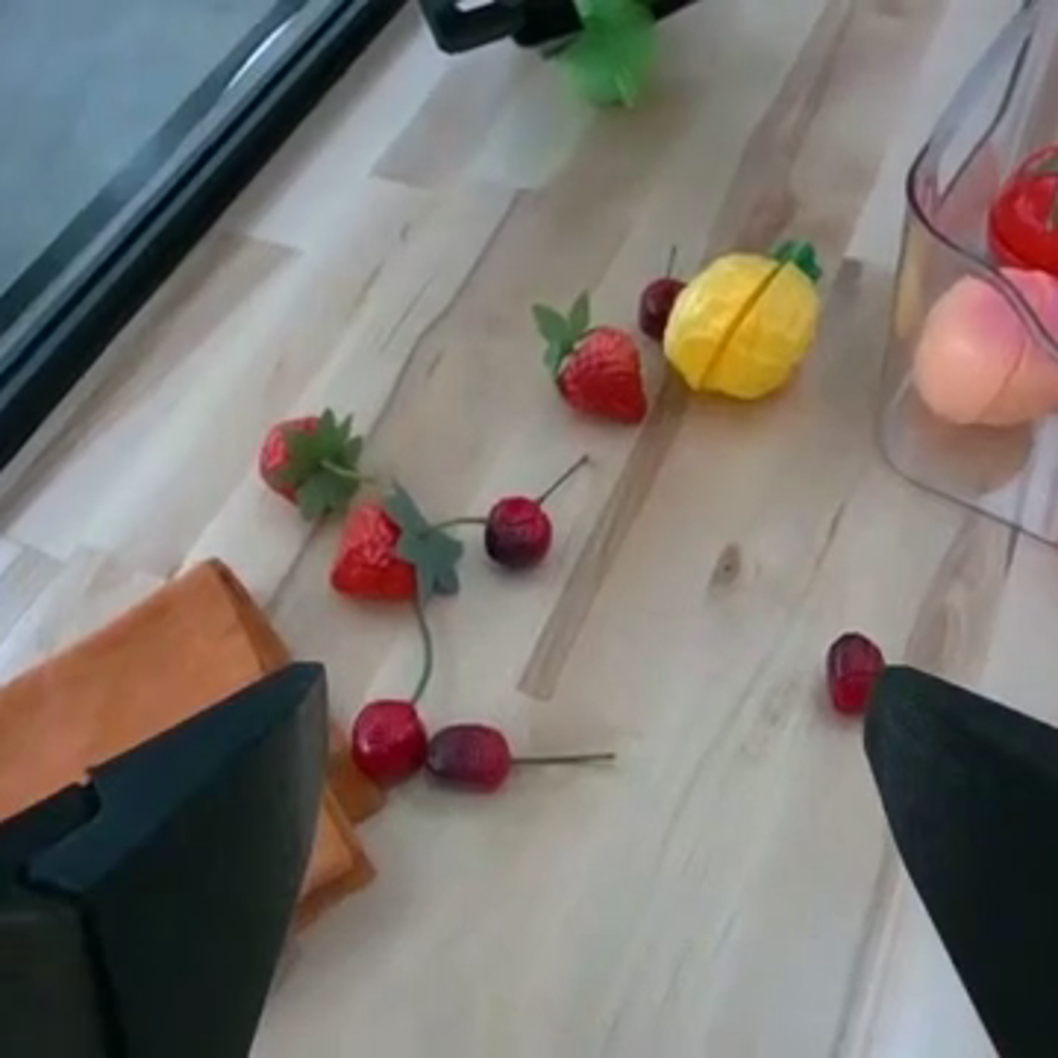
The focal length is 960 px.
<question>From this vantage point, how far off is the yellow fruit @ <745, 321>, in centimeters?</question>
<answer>33 centimeters or so.</answer>
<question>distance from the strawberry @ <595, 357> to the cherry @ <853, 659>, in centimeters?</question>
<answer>I get 14 centimeters.</answer>
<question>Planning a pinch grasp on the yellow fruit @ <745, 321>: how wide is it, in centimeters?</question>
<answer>Best guess: 5 centimeters.</answer>
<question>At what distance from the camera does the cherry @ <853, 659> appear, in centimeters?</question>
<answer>Looks like 28 centimeters.</answer>
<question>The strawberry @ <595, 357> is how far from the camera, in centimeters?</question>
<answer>Maybe 34 centimeters.</answer>
